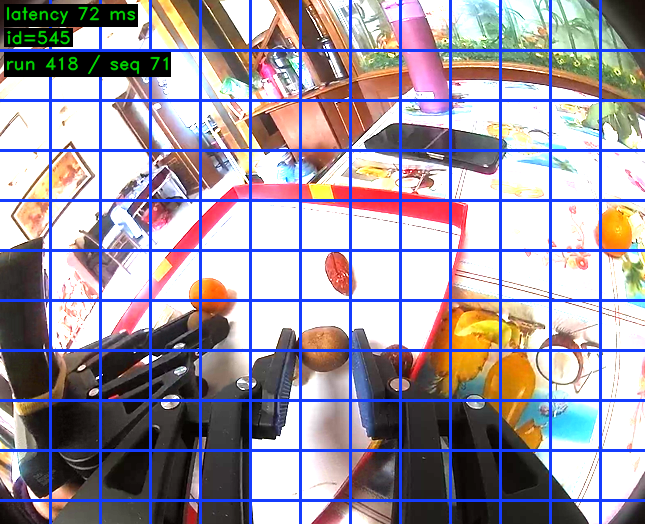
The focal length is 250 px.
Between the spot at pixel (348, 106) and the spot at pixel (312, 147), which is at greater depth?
The spot at pixel (312, 147)
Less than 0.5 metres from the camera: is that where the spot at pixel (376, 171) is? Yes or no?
Yes
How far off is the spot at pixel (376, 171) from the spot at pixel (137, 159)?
5.09 metres
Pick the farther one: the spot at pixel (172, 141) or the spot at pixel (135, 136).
The spot at pixel (135, 136)
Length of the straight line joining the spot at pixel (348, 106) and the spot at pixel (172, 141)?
2.89 metres
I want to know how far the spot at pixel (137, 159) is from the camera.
3.49 metres
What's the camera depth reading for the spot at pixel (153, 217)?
3.22 metres
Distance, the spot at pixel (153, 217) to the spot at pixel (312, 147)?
3.04 metres
